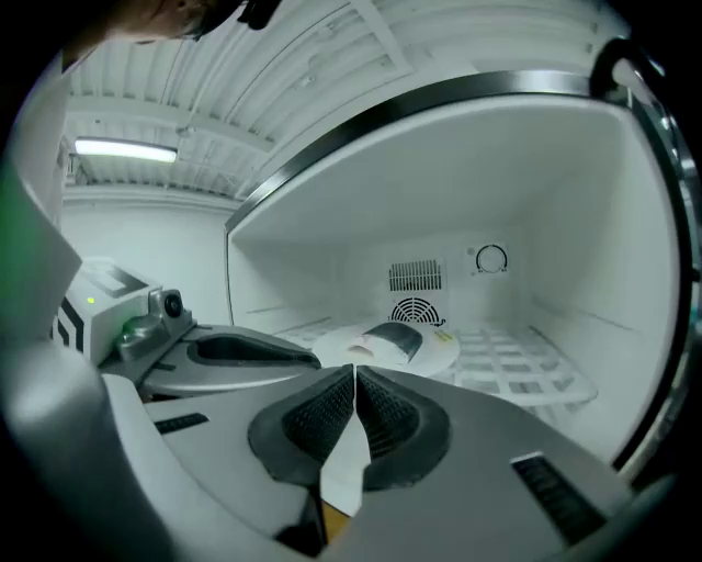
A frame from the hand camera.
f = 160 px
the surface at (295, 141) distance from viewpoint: 1.71 metres
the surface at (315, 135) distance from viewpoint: 1.66 metres
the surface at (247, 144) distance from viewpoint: 1.50 metres
